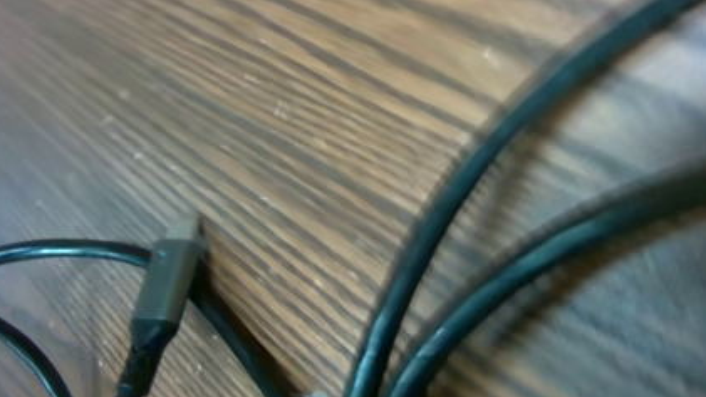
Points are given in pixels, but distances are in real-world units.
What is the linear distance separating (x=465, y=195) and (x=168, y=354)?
0.10m

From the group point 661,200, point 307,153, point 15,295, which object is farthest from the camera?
point 15,295

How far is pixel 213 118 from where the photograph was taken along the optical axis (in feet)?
0.45

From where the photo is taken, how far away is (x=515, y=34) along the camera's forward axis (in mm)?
89

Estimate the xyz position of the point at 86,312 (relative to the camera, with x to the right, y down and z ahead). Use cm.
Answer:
(-8.3, 3.6, 17.1)

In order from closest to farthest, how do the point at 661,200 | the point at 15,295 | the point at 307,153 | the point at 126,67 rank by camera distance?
1. the point at 661,200
2. the point at 307,153
3. the point at 126,67
4. the point at 15,295

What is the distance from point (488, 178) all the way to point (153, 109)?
0.328ft

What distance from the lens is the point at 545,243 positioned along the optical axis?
0.264ft

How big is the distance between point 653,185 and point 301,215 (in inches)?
2.68

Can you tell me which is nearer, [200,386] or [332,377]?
[332,377]

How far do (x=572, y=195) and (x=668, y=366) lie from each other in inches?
1.09

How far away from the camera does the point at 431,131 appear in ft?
0.32

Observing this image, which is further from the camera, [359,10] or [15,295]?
[15,295]

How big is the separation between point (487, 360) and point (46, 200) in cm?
16.4

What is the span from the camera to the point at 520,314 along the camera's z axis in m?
0.09

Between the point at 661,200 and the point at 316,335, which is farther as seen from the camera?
the point at 316,335

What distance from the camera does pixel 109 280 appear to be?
16.3 centimetres

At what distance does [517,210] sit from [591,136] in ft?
0.05

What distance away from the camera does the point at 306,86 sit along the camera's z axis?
117 mm

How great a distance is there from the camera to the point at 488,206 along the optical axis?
9.1 centimetres

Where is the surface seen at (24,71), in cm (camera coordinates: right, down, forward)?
(-11.8, -4.6, 20.2)

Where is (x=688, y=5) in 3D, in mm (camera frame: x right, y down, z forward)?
(46, -26, 74)

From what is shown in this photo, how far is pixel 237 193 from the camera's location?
13.0 cm
